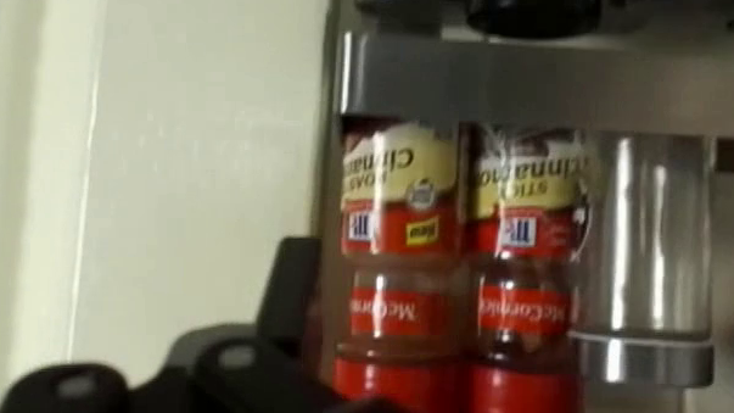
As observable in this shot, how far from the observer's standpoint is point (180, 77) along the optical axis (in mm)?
328

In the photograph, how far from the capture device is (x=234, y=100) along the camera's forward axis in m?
0.327

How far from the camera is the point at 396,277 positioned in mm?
302

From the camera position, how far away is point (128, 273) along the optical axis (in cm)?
32.5

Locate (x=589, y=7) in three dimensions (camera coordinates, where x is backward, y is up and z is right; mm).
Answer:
(-278, 63, 70)

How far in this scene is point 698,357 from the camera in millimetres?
265

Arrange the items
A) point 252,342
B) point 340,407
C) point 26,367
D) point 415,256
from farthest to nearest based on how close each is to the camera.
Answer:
point 26,367
point 415,256
point 252,342
point 340,407

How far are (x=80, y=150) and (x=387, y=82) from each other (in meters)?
0.132

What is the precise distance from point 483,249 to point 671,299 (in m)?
0.066

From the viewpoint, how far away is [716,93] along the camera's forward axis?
0.260m

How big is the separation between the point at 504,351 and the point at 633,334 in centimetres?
5.1

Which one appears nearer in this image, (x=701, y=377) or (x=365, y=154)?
(x=701, y=377)

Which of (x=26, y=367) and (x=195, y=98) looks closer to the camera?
(x=195, y=98)

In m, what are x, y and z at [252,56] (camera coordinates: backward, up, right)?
(-0.328, 0.055, -0.042)

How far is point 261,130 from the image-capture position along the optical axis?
326 mm

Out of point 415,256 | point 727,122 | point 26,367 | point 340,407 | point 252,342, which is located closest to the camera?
point 340,407

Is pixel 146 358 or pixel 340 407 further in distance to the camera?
pixel 146 358

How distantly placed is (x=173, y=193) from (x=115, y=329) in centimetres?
5.3

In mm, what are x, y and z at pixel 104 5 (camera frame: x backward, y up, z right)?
(-331, 75, -97)

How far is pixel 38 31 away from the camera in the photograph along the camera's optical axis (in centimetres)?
46.2

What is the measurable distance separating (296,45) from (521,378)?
5.64 inches

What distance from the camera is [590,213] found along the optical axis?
283 millimetres
